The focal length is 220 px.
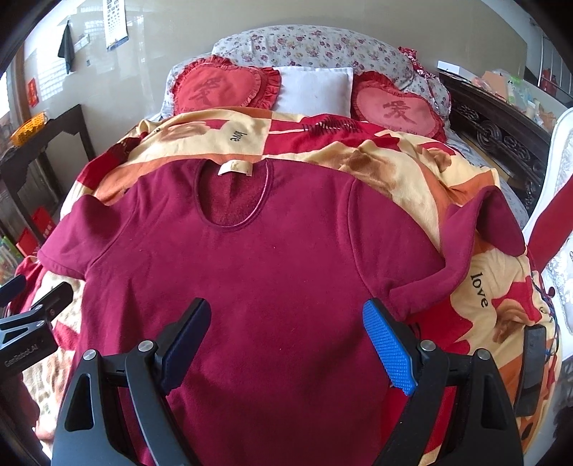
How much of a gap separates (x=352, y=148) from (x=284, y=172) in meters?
0.146

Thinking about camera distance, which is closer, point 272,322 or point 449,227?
point 272,322

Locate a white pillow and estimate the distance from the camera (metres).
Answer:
(315, 89), 0.625 metres

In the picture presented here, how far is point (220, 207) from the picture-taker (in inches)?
10.63

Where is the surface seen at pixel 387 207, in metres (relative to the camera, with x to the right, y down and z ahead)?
(0.121, -0.040, 0.246)

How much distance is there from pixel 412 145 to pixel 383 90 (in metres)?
0.455

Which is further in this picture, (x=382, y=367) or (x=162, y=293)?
(x=162, y=293)

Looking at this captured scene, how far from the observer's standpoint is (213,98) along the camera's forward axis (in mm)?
604

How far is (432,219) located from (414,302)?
164mm

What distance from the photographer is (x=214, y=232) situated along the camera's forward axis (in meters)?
0.254

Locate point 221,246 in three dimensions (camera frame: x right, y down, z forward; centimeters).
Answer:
(-7.5, 0.7, 24.4)

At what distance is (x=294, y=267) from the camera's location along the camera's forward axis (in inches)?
8.90

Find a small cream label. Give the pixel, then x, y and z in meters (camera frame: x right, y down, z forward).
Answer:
(235,167), at (-0.068, -0.096, 0.273)

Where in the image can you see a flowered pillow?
[312,46]

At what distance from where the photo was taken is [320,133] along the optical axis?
39.6 cm

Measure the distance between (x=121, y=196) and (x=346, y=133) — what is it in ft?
1.409

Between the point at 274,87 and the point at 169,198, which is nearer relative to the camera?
the point at 169,198

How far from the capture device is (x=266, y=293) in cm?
21.1

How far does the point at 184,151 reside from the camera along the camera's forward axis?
1.091 ft

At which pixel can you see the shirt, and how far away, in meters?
[273,272], 0.224 meters

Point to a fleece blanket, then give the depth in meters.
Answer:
(412,169), 0.312 meters

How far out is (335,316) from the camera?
0.190 metres
